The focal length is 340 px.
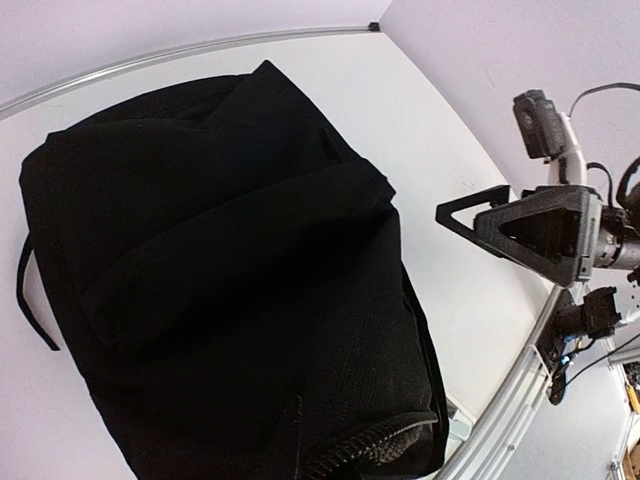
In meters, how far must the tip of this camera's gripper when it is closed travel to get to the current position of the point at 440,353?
0.392

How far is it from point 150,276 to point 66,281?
7.2 centimetres

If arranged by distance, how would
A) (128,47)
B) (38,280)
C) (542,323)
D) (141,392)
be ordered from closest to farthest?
(141,392)
(38,280)
(128,47)
(542,323)

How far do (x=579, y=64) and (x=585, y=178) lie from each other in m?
0.489

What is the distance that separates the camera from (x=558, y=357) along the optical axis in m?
0.503

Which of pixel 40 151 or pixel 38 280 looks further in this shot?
pixel 38 280

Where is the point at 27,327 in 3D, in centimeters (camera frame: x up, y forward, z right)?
(-9.5, 25.2, -28.8)

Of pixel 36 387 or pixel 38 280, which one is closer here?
pixel 36 387

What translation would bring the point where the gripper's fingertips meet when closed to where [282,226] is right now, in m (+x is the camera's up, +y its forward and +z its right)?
(0.057, 0.143, -0.021)

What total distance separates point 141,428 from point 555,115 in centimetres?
35.1

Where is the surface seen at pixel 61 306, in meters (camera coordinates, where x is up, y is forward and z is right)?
(-0.048, 0.181, -0.166)

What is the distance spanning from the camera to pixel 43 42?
1.001 ft

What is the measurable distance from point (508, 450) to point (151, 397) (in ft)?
1.666

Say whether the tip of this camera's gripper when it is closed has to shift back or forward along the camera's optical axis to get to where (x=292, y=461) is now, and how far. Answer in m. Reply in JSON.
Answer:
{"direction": "back", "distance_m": 0.033}

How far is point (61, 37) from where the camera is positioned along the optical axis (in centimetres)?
32.0

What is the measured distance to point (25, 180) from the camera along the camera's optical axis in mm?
200

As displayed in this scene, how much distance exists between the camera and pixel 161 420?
158mm

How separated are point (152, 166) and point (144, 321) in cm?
10.3

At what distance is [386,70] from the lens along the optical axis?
649mm

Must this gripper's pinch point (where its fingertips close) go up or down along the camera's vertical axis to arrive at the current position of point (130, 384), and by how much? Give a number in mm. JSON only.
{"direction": "down", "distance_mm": 36}

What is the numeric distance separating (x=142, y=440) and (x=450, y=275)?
0.457m

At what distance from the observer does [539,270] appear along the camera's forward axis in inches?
7.27

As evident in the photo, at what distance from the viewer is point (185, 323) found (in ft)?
0.599

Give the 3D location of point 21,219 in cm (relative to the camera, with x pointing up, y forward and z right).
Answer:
(1.6, 28.7, -32.7)

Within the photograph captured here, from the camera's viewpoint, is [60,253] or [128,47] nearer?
[60,253]

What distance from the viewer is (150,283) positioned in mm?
177

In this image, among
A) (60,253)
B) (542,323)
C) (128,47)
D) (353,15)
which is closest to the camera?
(60,253)
